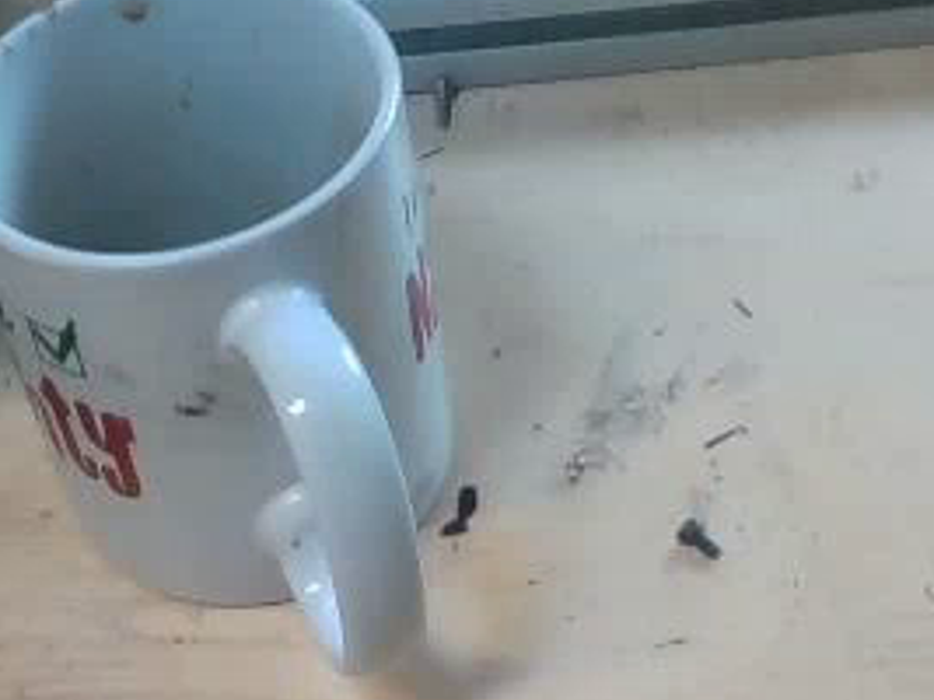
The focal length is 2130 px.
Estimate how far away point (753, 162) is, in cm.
49.6
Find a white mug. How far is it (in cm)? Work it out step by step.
Position in the image: (173, 155)
Edges: (18, 366), (431, 288)
Span in the image = √((431 − 18)² + (366 − 288)²) = 420 px
Physical span ≈ 7.8 cm
Depth = focal length × physical span ÷ span in the image = 2130 × 7.8 ÷ 420 = 39.6 cm
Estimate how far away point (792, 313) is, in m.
0.46
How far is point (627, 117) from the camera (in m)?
0.51
